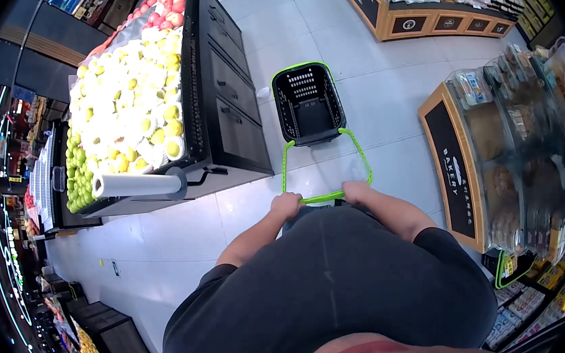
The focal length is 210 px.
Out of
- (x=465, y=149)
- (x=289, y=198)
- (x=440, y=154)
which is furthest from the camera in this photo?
(x=440, y=154)

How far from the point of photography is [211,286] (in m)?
0.243

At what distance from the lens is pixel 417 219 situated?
0.364 metres

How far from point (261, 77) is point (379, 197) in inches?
60.56

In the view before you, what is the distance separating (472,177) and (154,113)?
1.559 metres

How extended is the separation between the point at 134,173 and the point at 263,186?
104.4cm

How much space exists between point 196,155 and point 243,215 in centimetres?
96.8

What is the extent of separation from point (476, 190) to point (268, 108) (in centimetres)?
156.0

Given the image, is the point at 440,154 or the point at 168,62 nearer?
the point at 168,62

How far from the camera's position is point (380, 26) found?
48.05 inches

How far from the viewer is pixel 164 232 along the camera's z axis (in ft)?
6.203

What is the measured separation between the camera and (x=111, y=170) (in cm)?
74.7

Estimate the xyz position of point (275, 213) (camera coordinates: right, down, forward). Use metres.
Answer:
(-0.020, 0.105, 0.584)

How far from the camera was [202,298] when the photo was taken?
0.217m

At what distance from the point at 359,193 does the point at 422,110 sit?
1143 millimetres

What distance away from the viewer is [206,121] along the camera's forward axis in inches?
31.99

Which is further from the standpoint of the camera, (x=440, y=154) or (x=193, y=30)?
(x=440, y=154)

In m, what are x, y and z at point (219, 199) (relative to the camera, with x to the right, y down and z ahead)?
(-0.540, 0.200, 1.733)

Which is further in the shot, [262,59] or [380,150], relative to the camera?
[262,59]

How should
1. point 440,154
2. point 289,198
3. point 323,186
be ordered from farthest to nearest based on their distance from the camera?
point 323,186 → point 440,154 → point 289,198

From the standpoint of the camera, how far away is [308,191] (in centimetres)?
156.5

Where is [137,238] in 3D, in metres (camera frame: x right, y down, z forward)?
(-1.819, 0.779, 2.049)

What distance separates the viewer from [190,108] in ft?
2.538
